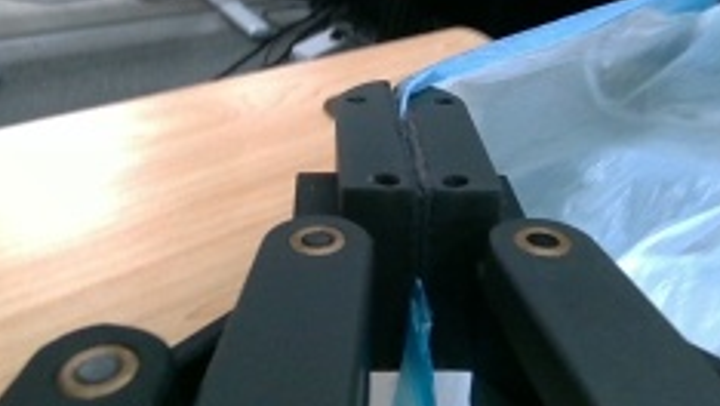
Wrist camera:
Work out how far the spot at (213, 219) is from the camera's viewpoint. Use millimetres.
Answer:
Depth: 434 millimetres.
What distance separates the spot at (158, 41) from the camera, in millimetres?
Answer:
Depth: 1810 millimetres.
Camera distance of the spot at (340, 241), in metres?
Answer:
0.078 metres.
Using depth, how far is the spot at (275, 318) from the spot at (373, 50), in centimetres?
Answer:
It comes to 62.5 centimetres.
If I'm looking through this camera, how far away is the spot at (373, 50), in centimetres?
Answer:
I'd estimate 66.7 centimetres.
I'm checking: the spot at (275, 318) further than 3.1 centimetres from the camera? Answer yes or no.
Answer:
Yes
